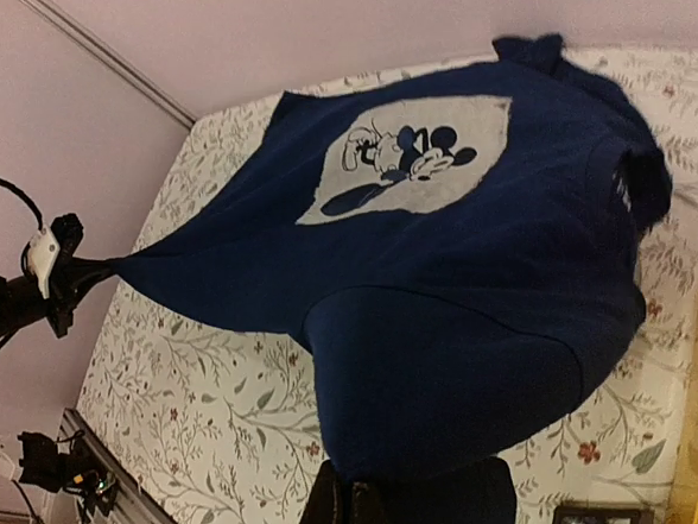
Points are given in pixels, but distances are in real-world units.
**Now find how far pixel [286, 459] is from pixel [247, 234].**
Approximately 9.5 in

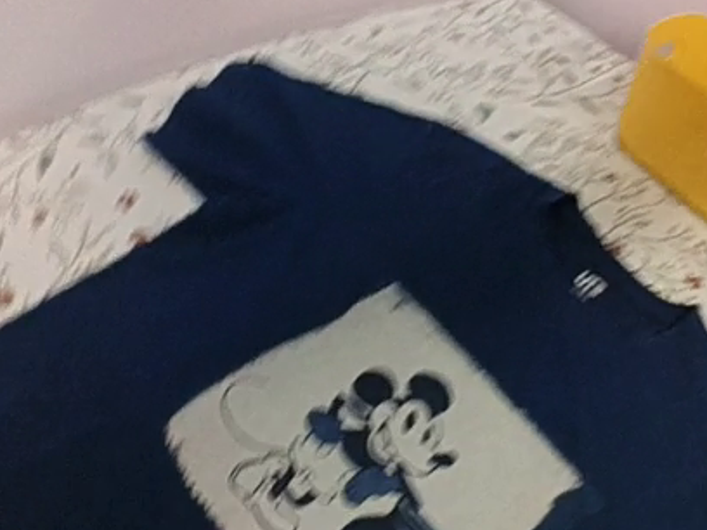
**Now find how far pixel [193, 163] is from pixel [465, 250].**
Approximately 8.7 in

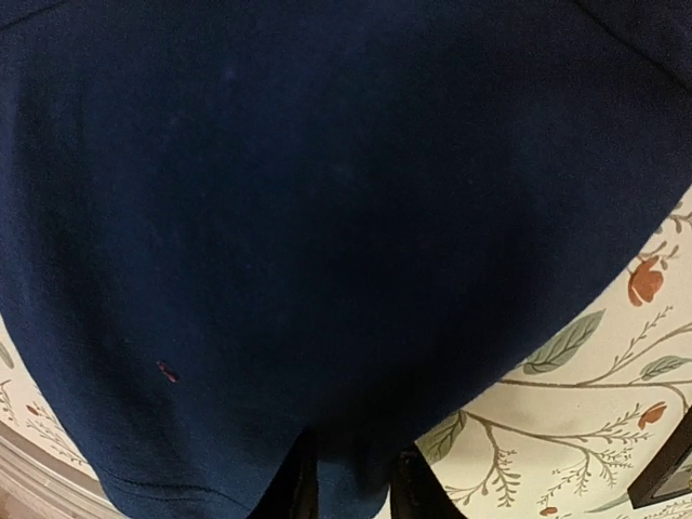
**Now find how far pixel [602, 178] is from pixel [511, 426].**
Approximately 2.7 in

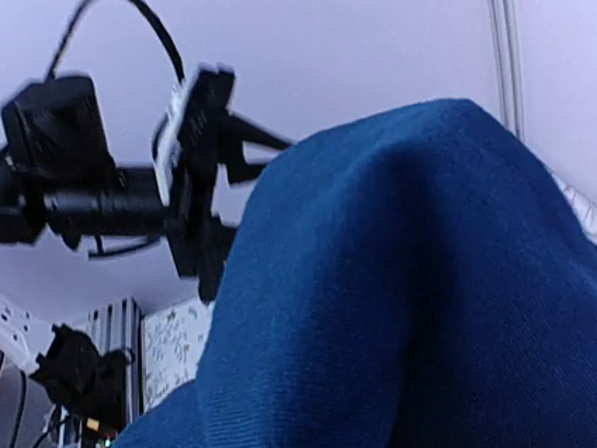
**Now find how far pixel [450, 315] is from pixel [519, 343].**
Approximately 0.6 in

